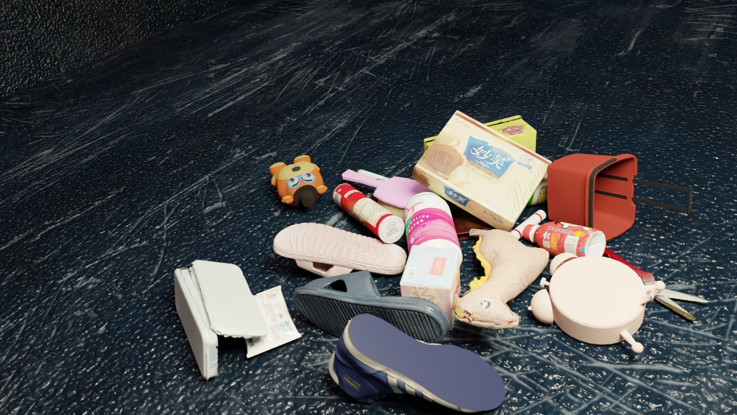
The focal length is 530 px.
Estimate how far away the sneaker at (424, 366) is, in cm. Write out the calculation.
Edges: (336, 344), (501, 404)
Actual span across the view ≈ 24.0 cm
Span in the image = sqrt((501 - 336)^2 + (404 - 344)^2) = 176 px
Depth = focal length * actual span / span in the image = 530 * 24.0 / 176 = 72.3 cm
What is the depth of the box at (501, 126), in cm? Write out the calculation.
Edges: (425, 138), (545, 201)
Actual span across the view ≈ 28.5 cm
Span in the image = sqrt((545 - 425)^2 + (201 - 138)^2) = 136 px
Depth = focal length * actual span / span in the image = 530 * 28.5 / 136 = 111.1 cm
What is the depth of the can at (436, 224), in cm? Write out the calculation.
Edges: (442, 198), (459, 265)
Actual span across the view ≈ 12.4 cm
Span in the image = sqrt((459 - 442)^2 + (265 - 198)^2) = 69 px
Depth = focal length * actual span / span in the image = 530 * 12.4 / 69 = 95.2 cm
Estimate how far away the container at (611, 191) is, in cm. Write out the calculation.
Edges: (546, 195), (692, 198)
Actual span across the view ≈ 25.0 cm
Span in the image = sqrt((692 - 546)^2 + (198 - 195)^2) = 146 px
Depth = focal length * actual span / span in the image = 530 * 25.0 / 146 = 90.8 cm
